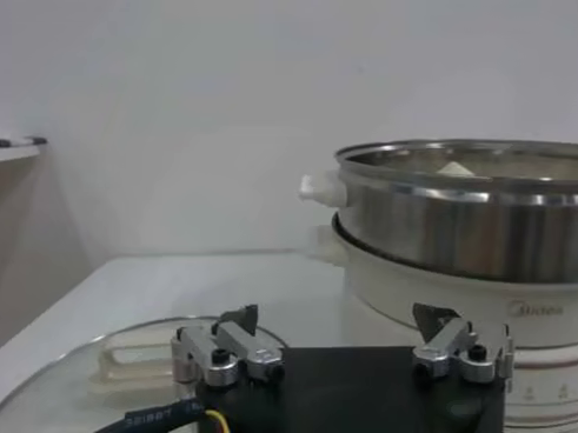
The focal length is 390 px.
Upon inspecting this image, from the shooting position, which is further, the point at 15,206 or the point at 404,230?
the point at 15,206

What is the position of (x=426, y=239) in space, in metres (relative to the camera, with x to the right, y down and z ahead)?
(0.101, 0.017, 0.276)

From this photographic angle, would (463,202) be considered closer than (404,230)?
Yes

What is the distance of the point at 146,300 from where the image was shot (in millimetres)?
577

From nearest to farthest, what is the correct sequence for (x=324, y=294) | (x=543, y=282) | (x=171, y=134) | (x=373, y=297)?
(x=543, y=282)
(x=373, y=297)
(x=324, y=294)
(x=171, y=134)

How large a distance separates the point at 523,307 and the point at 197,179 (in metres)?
0.574

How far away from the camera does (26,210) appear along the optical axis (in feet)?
2.431

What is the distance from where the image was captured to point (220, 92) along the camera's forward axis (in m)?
0.664

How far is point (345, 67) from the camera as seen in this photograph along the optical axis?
642mm

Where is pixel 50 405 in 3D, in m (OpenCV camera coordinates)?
(-0.226, 0.179, 0.379)

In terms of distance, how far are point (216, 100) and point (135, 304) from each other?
1.151 feet

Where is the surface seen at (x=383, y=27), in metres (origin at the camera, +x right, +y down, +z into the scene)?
(0.154, -0.307, 0.620)

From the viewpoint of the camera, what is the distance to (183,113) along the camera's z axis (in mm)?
677

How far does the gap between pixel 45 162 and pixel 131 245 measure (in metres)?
0.204

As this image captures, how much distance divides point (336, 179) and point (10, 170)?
646 millimetres

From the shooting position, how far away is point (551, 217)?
0.238m

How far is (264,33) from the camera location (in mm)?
633

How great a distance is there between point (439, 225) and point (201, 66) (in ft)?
1.725

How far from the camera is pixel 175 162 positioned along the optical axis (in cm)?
70.4

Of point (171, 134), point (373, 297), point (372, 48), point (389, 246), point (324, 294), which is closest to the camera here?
point (389, 246)

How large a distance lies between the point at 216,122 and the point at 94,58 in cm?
21.8

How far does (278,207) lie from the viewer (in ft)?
2.361
